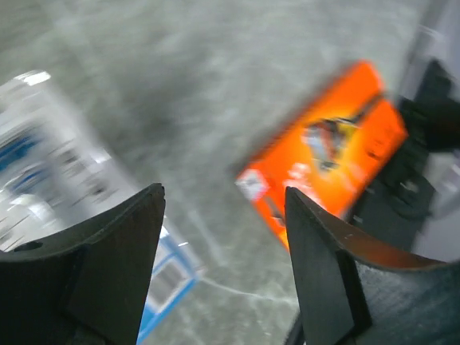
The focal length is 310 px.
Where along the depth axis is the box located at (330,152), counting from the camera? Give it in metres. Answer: 0.304 metres
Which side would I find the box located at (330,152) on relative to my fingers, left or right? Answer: right
